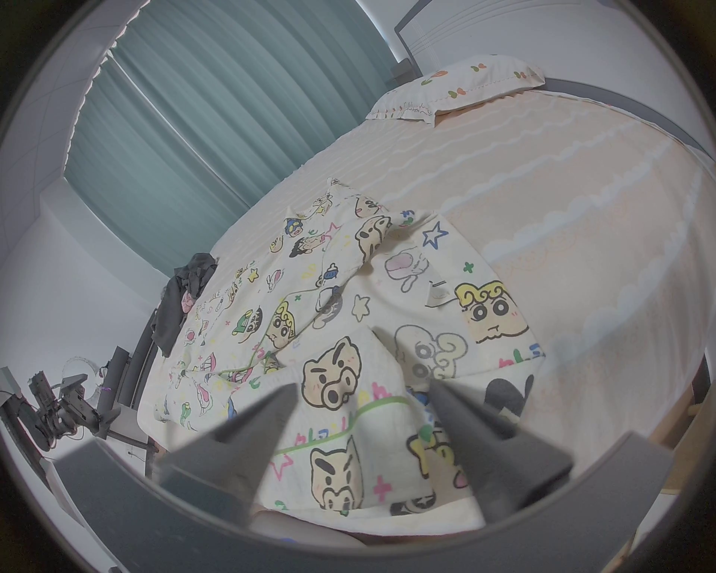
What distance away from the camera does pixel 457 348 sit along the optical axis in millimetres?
96

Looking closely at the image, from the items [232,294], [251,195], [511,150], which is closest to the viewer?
[511,150]

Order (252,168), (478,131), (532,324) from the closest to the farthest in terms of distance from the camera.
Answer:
(532,324), (478,131), (252,168)

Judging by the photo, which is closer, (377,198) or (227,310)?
(377,198)

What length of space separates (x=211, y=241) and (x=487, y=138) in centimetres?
224.1

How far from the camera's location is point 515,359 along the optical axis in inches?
3.02

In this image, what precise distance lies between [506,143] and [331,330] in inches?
12.40

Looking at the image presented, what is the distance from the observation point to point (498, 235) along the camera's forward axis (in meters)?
0.123

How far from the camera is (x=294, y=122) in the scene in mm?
1109

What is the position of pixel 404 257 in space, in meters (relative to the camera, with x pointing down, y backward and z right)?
(-0.024, -0.153, 0.038)

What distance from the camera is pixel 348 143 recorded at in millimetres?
698

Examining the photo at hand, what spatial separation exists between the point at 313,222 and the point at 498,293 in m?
0.291

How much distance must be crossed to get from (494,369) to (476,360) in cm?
1.1

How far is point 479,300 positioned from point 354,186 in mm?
303

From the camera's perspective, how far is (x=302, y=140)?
3.985 ft

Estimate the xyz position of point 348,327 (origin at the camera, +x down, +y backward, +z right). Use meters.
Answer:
(0.032, -0.151, -0.008)

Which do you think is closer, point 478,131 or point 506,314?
point 506,314

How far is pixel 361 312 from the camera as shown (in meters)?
0.145

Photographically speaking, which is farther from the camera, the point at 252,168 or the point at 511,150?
the point at 252,168

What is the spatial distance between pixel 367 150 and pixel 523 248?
19.40 inches

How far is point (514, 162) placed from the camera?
0.152 meters

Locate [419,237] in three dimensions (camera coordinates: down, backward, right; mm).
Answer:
(-41, -155, 52)

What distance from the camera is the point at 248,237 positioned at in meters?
0.608
